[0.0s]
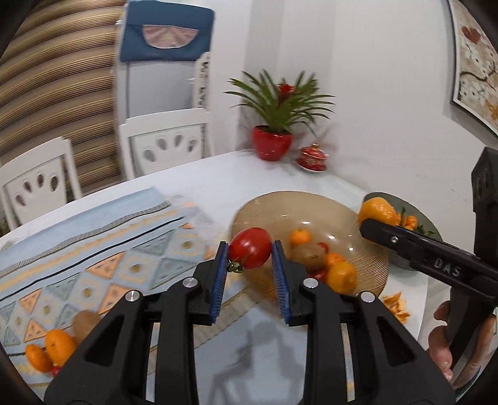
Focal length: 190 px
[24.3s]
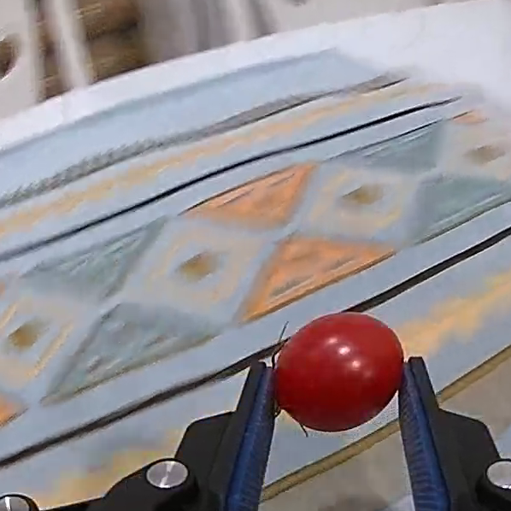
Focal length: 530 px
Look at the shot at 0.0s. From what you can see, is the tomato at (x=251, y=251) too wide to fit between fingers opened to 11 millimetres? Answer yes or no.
yes
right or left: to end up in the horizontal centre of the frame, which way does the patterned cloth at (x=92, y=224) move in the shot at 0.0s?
right
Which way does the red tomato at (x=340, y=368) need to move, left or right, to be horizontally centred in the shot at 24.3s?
left
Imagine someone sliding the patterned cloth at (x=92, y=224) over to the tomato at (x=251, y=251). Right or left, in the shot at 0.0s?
right
